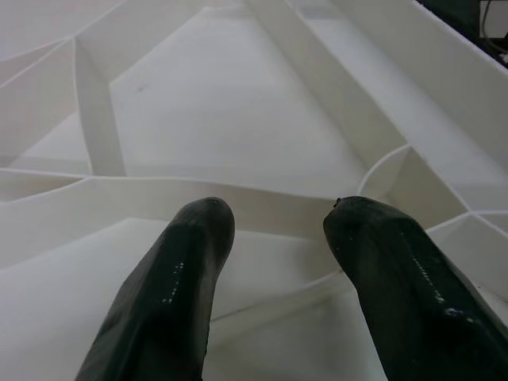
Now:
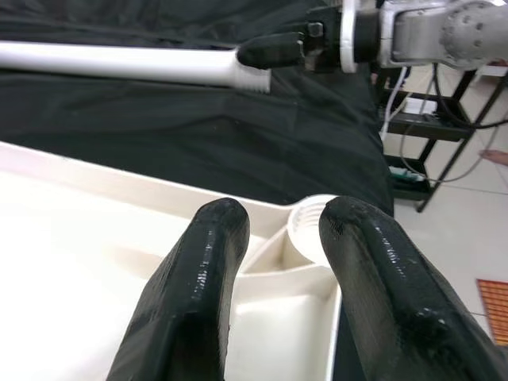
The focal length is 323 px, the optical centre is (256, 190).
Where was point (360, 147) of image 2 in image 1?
out of view
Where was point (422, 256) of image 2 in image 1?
on the gripper
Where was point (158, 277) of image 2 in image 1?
on the gripper
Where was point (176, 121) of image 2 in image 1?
out of view
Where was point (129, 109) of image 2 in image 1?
out of view
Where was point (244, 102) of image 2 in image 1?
out of view
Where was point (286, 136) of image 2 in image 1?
out of view
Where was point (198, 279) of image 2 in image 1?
on the gripper
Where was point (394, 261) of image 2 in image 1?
on the gripper
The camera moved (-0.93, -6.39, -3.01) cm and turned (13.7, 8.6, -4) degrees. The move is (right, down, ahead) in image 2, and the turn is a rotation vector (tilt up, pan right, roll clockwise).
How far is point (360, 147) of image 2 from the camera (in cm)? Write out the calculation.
Match in image 1: out of view, so can't triangulate
Depth: about 32.2 cm
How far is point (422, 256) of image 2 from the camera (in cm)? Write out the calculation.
Match in image 1: it moves with the camera, so can't triangulate
Depth: about 6.6 cm
